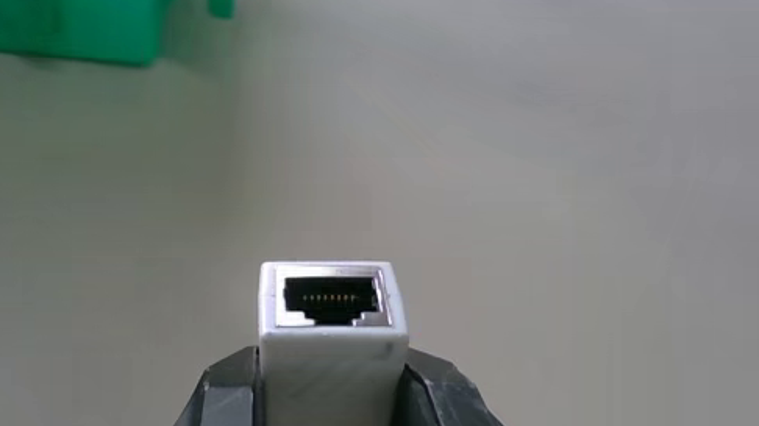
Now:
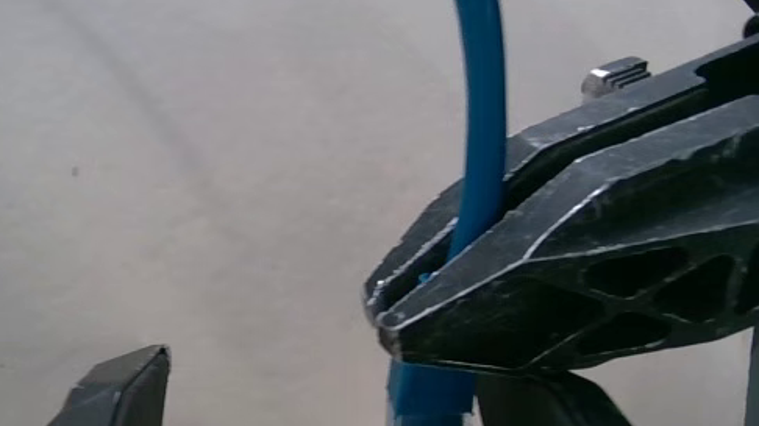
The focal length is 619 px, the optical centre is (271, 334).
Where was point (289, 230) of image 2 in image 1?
[647, 184]
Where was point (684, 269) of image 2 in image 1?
out of view
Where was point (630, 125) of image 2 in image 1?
out of view
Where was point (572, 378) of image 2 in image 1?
on the gripper
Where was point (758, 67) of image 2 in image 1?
out of view
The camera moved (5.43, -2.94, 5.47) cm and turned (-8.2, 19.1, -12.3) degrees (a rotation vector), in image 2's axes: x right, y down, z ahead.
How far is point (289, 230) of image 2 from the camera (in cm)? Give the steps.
Match in image 1: (647, 184)
Lens distortion: small
Without the rotation = (647, 184) rotated by (8.2, -19.1, 12.3) degrees = (442, 170)
Disparity in x = 442 − 289 = 153 px
Pixels from centre = 442 − 271 = 171 px
Depth = (focal length × move right − pixels from centre × move ahead) / disparity = (619 × 5.43 − 171 × 5.47) / 153 = (3361.17 − 935.37) / 153 = 2425.8 / 153 = 15.9 cm
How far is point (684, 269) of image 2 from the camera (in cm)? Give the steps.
Match in image 1: out of view, so can't triangulate
Estimated depth ≈ 6.8 cm
